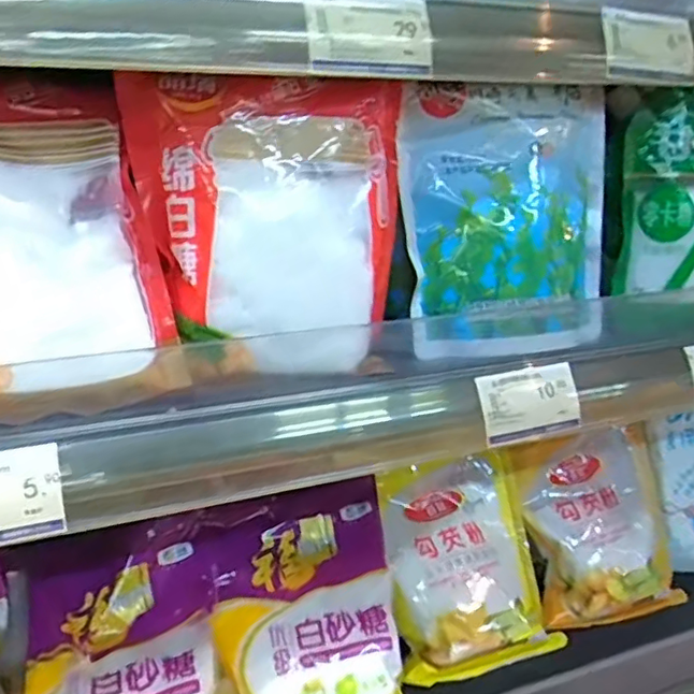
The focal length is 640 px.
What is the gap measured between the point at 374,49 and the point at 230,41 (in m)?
0.07

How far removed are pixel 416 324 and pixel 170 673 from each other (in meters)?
0.26

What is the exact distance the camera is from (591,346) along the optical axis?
1.381ft

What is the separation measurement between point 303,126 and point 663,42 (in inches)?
9.04

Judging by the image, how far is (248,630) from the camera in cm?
43.0

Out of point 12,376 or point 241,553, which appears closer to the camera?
point 12,376

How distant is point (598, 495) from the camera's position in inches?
22.32

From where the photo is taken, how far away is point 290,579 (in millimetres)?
459

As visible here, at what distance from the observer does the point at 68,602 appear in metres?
0.44

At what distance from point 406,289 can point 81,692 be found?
12.30 inches

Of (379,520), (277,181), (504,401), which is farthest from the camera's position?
(379,520)

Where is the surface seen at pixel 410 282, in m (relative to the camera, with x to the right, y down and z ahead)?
(0.040, -0.040, 0.396)

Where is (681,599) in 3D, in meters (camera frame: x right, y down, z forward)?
(0.297, 0.224, 0.567)

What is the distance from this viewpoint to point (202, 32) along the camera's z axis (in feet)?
1.02

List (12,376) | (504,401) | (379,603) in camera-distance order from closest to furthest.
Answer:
1. (12,376)
2. (504,401)
3. (379,603)

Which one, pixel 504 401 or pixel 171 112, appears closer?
pixel 171 112

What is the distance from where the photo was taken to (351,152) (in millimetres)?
339

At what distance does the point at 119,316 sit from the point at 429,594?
0.32 m

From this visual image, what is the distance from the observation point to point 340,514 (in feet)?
1.64

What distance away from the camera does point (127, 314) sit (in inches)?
12.74

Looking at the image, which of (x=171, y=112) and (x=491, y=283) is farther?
(x=491, y=283)

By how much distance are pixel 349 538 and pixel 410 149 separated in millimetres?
289

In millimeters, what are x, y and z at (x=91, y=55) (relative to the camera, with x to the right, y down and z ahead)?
(-122, -139, 305)
